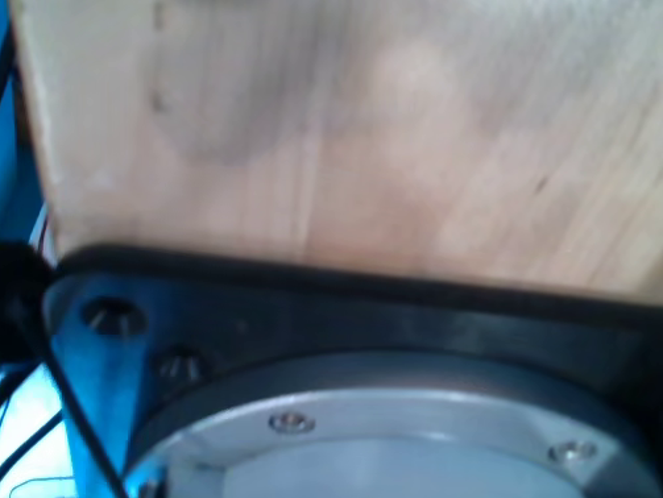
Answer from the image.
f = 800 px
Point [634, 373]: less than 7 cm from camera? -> no
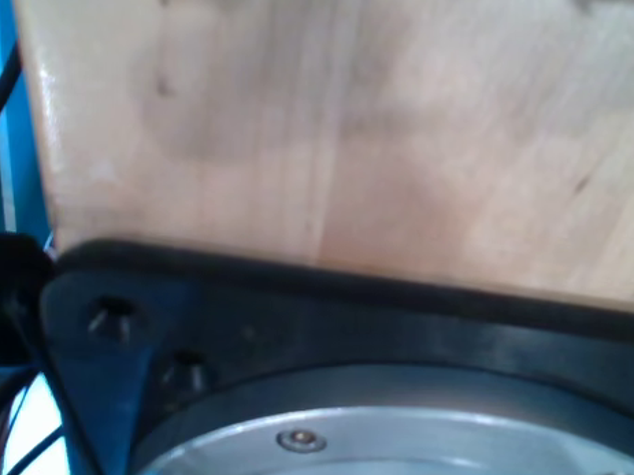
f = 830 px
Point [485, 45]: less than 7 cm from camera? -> no
